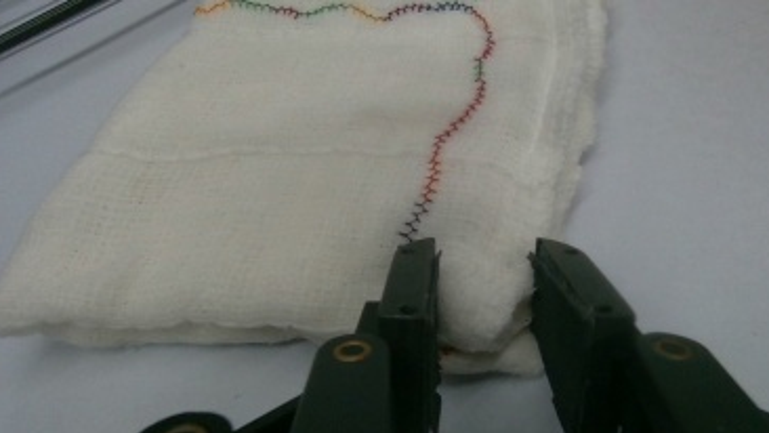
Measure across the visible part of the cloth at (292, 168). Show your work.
Physical span ≈ 12.2 cm
Opposite edges: (86, 153), (575, 189)
Span in the image = √((575 − 86)² + (189 − 153)²) = 490 px
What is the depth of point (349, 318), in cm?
9.1
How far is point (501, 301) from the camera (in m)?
0.088
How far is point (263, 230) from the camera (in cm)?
11.4
